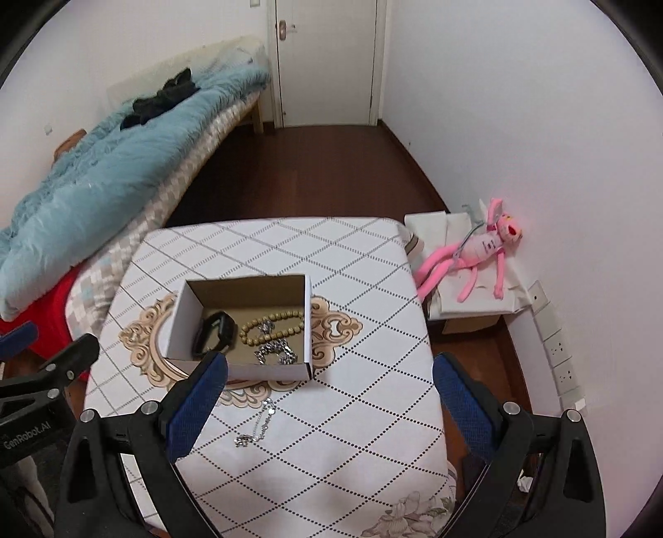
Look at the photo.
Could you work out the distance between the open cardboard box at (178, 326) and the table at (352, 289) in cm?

A straight line from the open cardboard box at (178, 326) to the table at (352, 289) would be 25.9 cm long.

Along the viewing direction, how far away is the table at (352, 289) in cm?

From the viewpoint of this photo, the table at (352, 289) is 39.5 cm away.

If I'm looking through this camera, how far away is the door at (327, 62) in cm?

The door at (327, 62) is at a depth of 148.6 cm.

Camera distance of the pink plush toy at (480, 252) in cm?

The image puts the pink plush toy at (480, 252) at a depth of 70.3 cm.

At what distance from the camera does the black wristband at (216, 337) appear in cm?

In this image, the depth of the black wristband at (216, 337) is roughly 33.9 cm.

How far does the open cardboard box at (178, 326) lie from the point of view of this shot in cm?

From where the picture was taken, the open cardboard box at (178, 326) is about 28.7 cm away.

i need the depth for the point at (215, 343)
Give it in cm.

The camera depth at the point at (215, 343) is 33.3 cm.

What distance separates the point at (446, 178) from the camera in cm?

The camera is separated from the point at (446, 178) by 107.7 cm.

